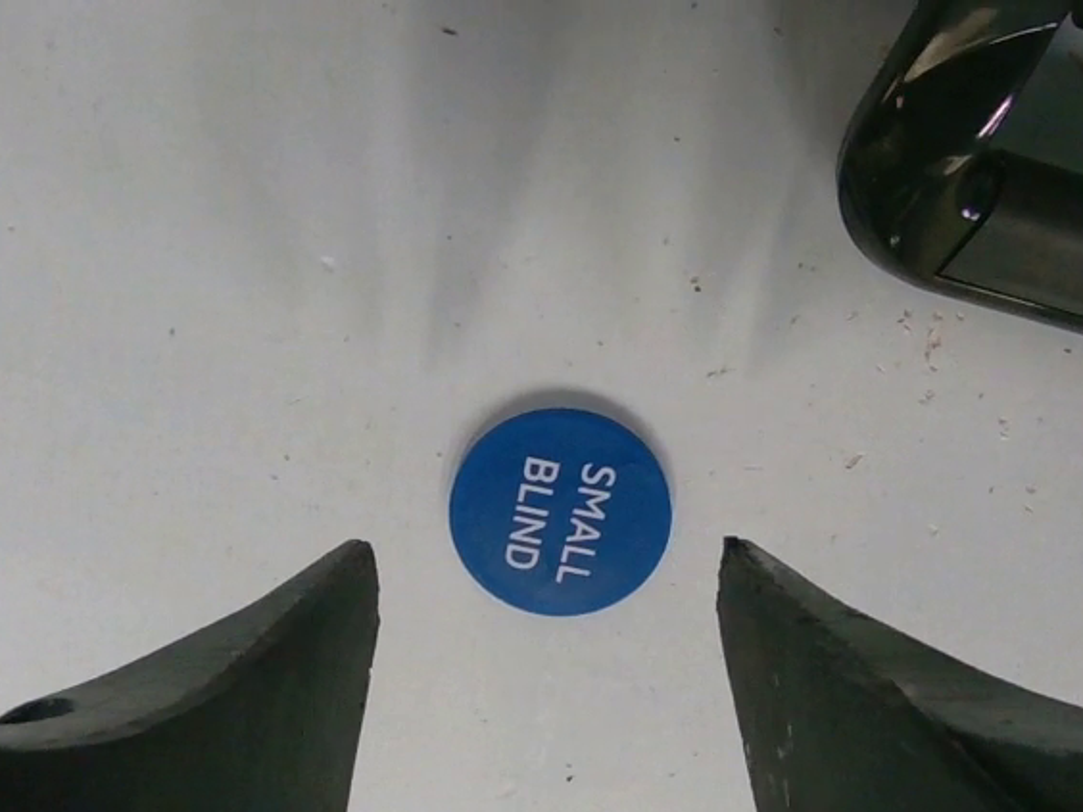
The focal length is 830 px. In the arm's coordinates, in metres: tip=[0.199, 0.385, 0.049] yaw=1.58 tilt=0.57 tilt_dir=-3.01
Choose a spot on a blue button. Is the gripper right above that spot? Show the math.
Blue button: at (563, 503)
Spot straight below the gripper: (559, 493)
Offset right in the image: about 0.001 m
Offset up in the image: about -0.002 m
Image right, in the arm's axes = (cos(yaw), sin(yaw)) = (cos(1.58), sin(1.58)) = (-0.009, 1.000)
Image up, in the arm's axes = (-sin(yaw), cos(yaw)) = (-1.000, -0.009)
Move = offset right * image right + offset up * image up = 0.001 * (-0.009, 1.000) + (-0.002) * (-1.000, -0.009) = (0.002, 0.001) m
Goal = tip + move = (0.199, 0.385) + (0.002, 0.001) = (0.201, 0.386) m
Distance to move = sqrt(0.002^2 + 0.001^2) = 0.002 m
Lined up (within 0.02 m)? 0.002 < 0.02, so yes
